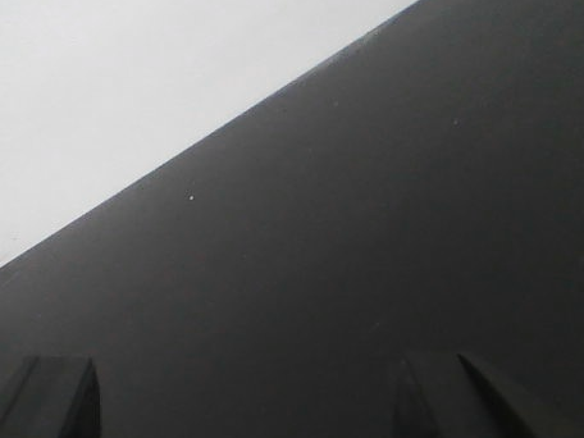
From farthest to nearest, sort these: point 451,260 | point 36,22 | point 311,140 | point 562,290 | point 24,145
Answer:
point 24,145 → point 36,22 → point 311,140 → point 451,260 → point 562,290

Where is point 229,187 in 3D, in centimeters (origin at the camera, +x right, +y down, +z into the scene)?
(-5.1, -2.6, 52.1)

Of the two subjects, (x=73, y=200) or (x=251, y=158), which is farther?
(x=73, y=200)

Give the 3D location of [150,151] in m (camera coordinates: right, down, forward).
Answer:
(-0.148, -0.071, 0.654)

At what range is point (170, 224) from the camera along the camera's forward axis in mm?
520

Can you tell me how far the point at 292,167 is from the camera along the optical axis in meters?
0.493

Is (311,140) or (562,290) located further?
(311,140)

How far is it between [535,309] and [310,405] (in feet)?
0.339

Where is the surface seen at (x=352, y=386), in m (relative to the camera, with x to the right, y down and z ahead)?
(0.027, 0.074, 0.280)

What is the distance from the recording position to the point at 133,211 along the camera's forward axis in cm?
58.4

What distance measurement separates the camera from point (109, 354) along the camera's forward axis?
1.334 ft

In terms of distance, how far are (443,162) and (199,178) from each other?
24.9 centimetres

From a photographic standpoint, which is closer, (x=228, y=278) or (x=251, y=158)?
(x=228, y=278)

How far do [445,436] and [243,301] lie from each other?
0.289m

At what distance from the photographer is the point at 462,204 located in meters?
0.346

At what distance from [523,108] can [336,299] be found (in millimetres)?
169

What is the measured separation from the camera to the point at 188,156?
0.631 metres

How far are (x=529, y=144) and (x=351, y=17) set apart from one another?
346mm

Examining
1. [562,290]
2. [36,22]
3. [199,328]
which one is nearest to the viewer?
[562,290]

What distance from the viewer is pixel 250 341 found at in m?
0.343

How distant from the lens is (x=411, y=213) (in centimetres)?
36.2

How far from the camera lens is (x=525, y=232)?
0.999 feet

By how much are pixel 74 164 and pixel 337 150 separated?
0.993ft
